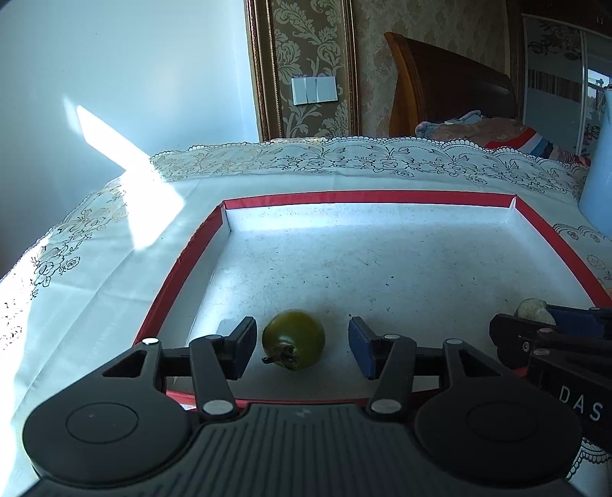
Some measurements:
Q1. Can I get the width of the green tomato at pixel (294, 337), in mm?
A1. 33 mm.

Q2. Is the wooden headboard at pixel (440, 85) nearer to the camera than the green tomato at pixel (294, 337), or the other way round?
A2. The green tomato.

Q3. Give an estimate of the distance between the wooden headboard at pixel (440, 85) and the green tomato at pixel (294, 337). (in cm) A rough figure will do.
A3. 140 cm.

